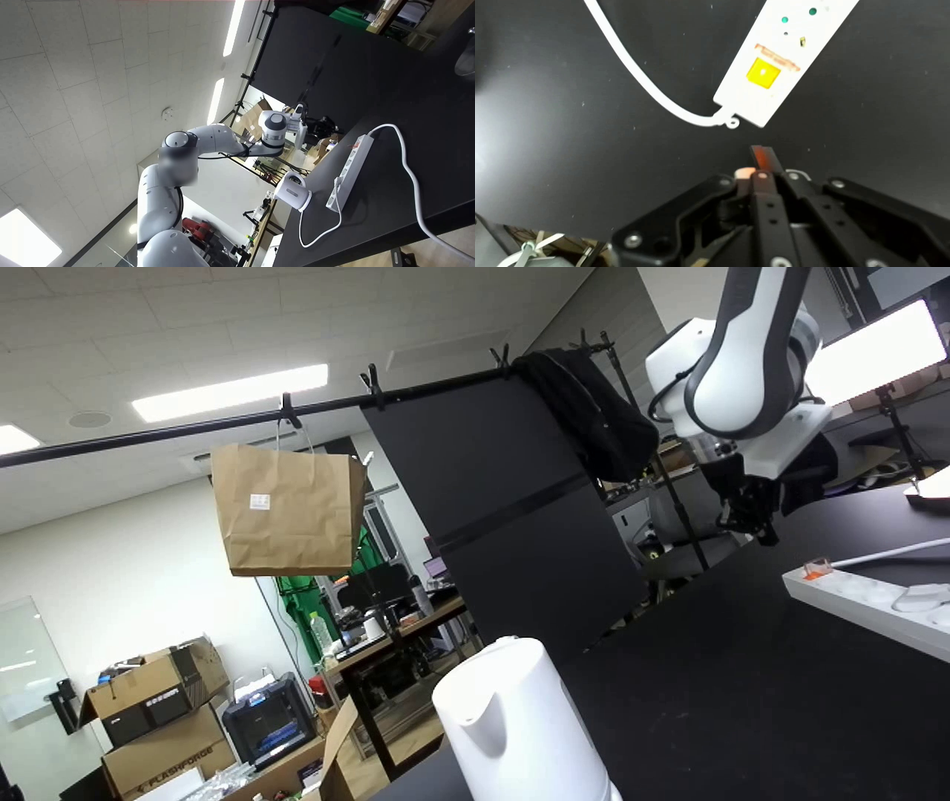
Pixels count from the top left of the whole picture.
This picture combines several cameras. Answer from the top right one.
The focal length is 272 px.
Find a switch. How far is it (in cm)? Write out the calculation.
Location: (763, 73)
Opposite edges: (757, 85), (769, 63)
Apparent span = sqrt((769 - 757)^2 + (85 - 63)^2) = 25 px
Actual span ≈ 2.0 cm
Distance = focal length * actual span / apparent span = 272 * 2.0 / 25 = 21.8 cm
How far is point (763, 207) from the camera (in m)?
0.10
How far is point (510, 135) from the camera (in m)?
0.38
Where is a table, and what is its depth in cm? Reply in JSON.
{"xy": [623, 166], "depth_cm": 35.3}
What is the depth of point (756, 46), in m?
0.21
